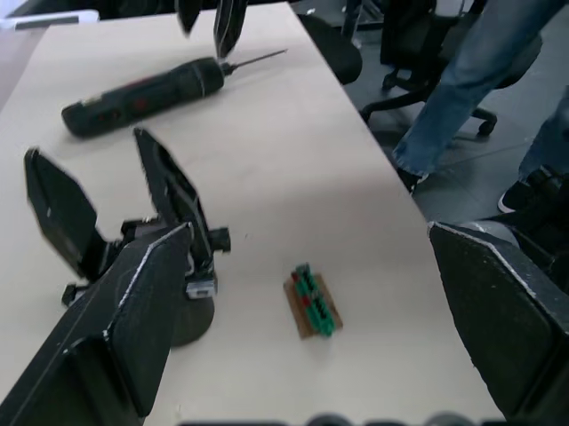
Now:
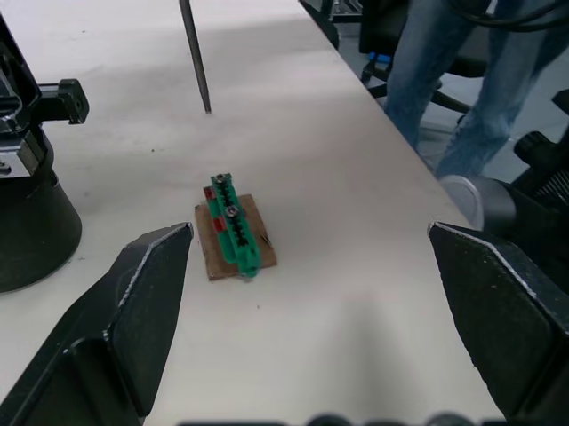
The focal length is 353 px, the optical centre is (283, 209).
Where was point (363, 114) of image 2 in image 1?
[395, 196]
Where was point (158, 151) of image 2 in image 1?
[249, 236]
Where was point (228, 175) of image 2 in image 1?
[307, 264]
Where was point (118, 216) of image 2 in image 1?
[233, 291]
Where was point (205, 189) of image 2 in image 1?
[292, 274]
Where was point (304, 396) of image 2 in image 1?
[368, 416]
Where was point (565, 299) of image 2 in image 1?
on the gripper
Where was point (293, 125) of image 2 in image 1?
[344, 208]
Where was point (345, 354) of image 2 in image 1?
[392, 390]
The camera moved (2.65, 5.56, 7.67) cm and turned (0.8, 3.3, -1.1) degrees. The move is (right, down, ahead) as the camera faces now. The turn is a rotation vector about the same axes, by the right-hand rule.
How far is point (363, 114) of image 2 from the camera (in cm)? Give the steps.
Match in image 1: (395, 196)
Lens distortion: small
With the camera's turn undone = (395, 196) rotated by (-0.8, -3.3, 1.1) degrees = (373, 203)
Parallax in y = 203 − 114 = 89 px
Pixels from centre = 203 − 209 = -6 px
Depth = (focal length × move down − pixels from centre × move ahead) ÷ parallax = (353 × 5.56 − (-6) × 7.67) ÷ 89 = (1962.68 − (-46.02)) ÷ 89 = 2008.7 ÷ 89 = 22.6 cm
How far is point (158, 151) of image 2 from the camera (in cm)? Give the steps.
Match in image 1: (249, 236)
Lens distortion: small
With the camera's turn undone = (249, 236) rotated by (-0.8, -3.3, 1.1) degrees = (228, 240)
Parallax in y = 240 − 151 = 89 px
Pixels from centre = 240 − 209 = 31 px
Depth = (focal length × move down − pixels from centre × move ahead) ÷ parallax = (353 × 5.56 − 31 × 7.67) ÷ 89 = (1962.68 − 237.77) ÷ 89 = 1724.91 ÷ 89 = 19.4 cm
